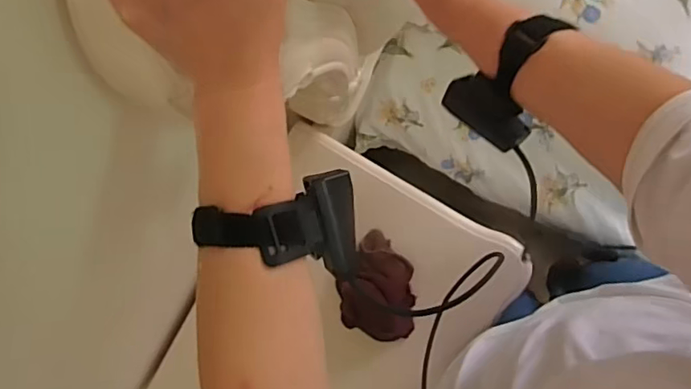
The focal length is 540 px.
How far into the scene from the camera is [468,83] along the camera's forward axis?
16.63 inches

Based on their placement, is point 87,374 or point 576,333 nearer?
point 576,333

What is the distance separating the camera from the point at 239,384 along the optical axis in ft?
0.995

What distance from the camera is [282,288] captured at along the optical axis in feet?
1.047

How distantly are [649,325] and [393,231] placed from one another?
423 mm

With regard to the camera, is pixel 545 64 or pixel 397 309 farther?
pixel 397 309

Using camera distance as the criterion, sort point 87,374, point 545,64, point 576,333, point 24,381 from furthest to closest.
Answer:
point 87,374 > point 24,381 > point 576,333 > point 545,64

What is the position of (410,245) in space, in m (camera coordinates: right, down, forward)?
(0.098, 0.078, 0.821)

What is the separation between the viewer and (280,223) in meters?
0.321

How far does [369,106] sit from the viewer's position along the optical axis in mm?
939

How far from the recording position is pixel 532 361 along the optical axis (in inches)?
18.27

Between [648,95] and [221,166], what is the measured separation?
262 millimetres

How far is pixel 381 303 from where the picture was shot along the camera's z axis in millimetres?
774

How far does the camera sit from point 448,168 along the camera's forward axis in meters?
0.924

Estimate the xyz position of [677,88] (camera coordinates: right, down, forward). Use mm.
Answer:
(197, -63, 319)

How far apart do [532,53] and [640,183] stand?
0.114 m

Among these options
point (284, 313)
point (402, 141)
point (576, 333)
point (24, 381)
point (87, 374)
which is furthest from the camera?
point (402, 141)

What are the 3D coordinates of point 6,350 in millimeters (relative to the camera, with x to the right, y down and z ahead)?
(-438, 201, 695)

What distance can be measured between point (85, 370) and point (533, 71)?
2.500 feet

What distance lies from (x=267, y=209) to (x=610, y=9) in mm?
666

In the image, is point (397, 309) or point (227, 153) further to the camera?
point (397, 309)

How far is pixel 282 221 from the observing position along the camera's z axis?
322mm

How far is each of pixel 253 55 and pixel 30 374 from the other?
2.139 ft
